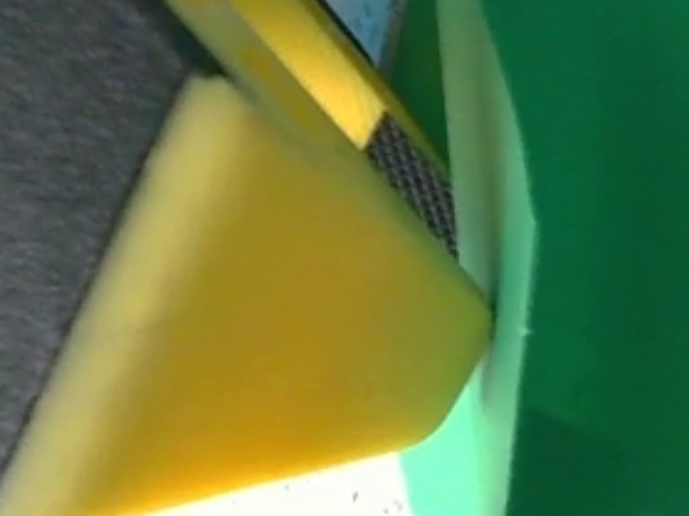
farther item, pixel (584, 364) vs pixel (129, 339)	pixel (584, 364)
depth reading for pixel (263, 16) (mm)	121
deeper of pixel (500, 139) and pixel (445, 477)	pixel (445, 477)
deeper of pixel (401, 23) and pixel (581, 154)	pixel (401, 23)
